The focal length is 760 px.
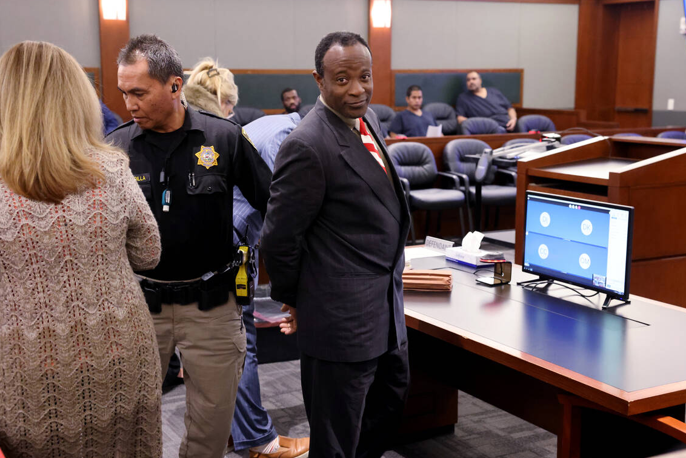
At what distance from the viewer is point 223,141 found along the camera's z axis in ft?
7.16

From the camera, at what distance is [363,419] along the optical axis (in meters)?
2.25

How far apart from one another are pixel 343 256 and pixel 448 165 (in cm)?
508

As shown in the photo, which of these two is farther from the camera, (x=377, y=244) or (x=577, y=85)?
(x=577, y=85)

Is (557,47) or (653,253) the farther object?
(557,47)

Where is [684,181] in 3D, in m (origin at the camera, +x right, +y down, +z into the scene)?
(1.40, -0.19, 3.14)

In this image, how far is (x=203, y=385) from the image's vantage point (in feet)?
7.03

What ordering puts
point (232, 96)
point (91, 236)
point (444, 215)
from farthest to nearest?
point (444, 215)
point (232, 96)
point (91, 236)

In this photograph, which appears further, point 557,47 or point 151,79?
point 557,47

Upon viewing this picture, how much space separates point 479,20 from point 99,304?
10154mm

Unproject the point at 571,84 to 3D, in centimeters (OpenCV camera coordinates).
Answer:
(356, -226, 1195)

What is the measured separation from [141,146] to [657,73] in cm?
1043

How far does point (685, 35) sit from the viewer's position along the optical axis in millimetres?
10431

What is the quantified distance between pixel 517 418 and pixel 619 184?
1.06 meters

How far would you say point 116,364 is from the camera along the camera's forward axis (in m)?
1.60

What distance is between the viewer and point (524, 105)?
11.6 meters

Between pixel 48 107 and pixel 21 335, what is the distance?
0.45 meters

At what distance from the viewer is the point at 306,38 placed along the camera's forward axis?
9794mm

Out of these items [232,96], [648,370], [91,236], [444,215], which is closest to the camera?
[91,236]

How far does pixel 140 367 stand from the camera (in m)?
1.64

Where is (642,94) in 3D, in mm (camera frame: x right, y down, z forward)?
(4510, -2020, 11567)

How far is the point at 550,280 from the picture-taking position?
8.92ft

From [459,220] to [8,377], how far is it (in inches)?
231
